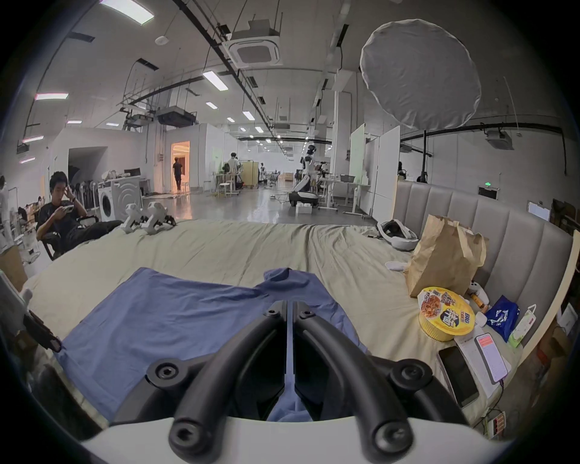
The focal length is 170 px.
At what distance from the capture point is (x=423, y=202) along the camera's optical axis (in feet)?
2.398

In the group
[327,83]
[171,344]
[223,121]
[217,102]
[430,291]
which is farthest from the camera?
[223,121]

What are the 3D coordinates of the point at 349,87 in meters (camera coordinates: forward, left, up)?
(4.474, -2.132, 5.177)

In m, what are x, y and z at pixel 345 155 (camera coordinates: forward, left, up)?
(5.233, -1.875, 2.607)

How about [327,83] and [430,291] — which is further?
[327,83]

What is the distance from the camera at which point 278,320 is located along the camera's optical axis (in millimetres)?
84

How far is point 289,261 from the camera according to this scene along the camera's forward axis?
617 mm

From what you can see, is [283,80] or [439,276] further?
[283,80]

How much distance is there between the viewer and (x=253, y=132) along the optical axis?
21.623 ft

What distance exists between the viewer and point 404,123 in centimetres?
89.0

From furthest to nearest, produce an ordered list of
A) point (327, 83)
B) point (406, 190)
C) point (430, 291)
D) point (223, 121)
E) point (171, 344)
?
point (223, 121)
point (327, 83)
point (406, 190)
point (430, 291)
point (171, 344)

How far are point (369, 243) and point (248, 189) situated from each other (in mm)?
6532

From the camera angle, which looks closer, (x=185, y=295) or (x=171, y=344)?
(x=171, y=344)

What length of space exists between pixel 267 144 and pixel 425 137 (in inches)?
257.57

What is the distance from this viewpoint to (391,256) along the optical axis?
2.224 feet

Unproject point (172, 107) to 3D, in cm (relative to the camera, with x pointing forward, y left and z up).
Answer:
(415.1, 426.7, 450.6)

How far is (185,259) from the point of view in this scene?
1.841ft

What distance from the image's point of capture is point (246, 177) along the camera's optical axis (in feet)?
21.609

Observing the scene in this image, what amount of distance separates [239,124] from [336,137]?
4.311 meters

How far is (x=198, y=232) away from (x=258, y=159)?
6.546 meters

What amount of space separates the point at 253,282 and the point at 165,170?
7979 mm

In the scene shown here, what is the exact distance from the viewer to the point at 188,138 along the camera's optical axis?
221.79 inches

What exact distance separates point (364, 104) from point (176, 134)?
304.57 inches
